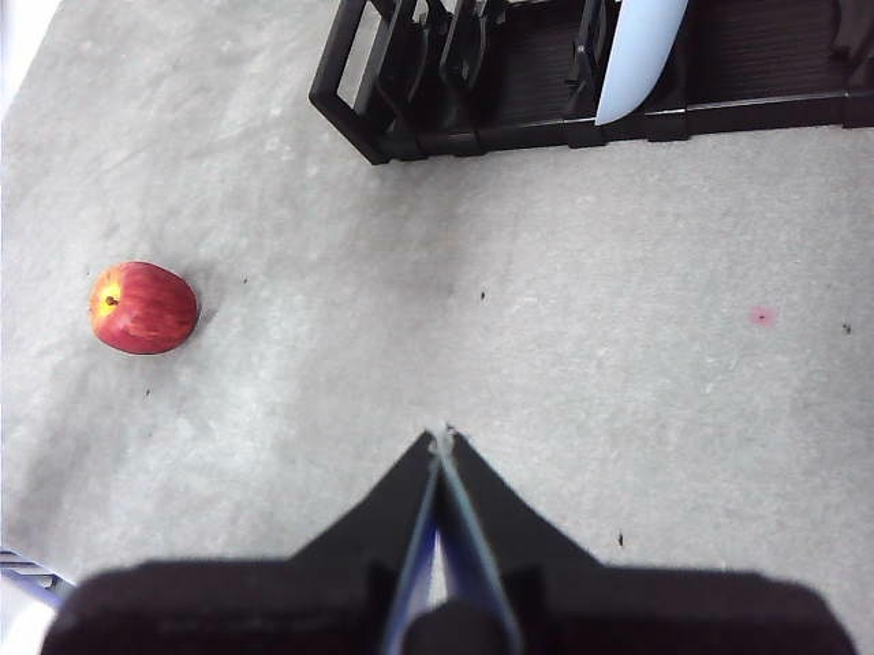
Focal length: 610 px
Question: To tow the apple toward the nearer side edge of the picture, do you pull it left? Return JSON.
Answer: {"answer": "yes"}

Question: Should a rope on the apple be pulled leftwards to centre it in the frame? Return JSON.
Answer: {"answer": "no"}

